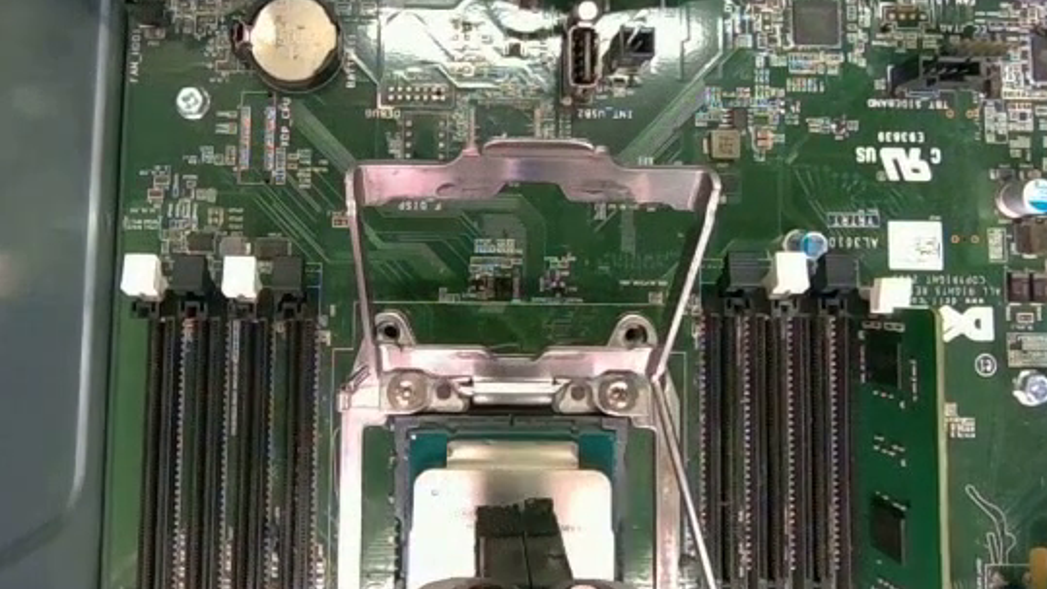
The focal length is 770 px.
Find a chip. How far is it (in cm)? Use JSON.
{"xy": [816, 16], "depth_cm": 18.3}
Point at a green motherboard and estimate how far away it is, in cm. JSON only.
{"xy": [863, 115], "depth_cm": 18.1}
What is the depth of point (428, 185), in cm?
12.4
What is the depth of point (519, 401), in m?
0.169
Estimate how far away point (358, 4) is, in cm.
18.1
